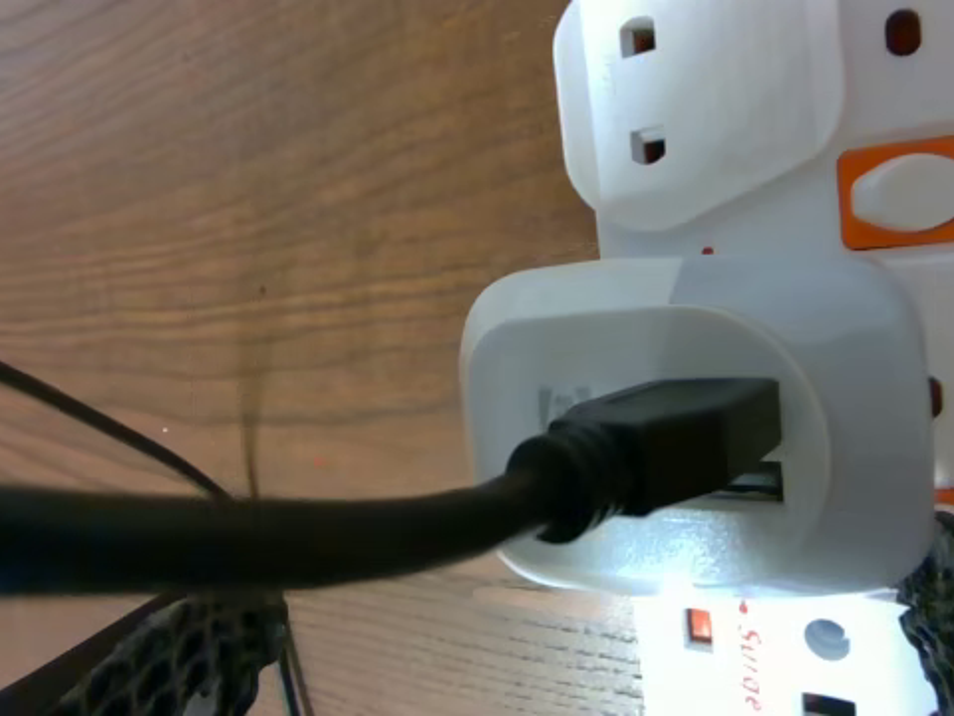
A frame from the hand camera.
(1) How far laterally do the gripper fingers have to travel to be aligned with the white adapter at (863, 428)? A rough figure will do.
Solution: 3 centimeters to the right
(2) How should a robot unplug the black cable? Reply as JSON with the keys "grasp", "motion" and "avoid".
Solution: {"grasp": "the rigid connector body", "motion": "pull straight out, away from the port", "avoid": "tugging on the flexible cable"}
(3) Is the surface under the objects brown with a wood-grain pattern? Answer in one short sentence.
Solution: Yes, the surface is brown with a wood-grain pattern.
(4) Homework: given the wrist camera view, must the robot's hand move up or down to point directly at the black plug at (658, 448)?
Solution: up
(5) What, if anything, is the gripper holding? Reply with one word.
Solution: Nothing
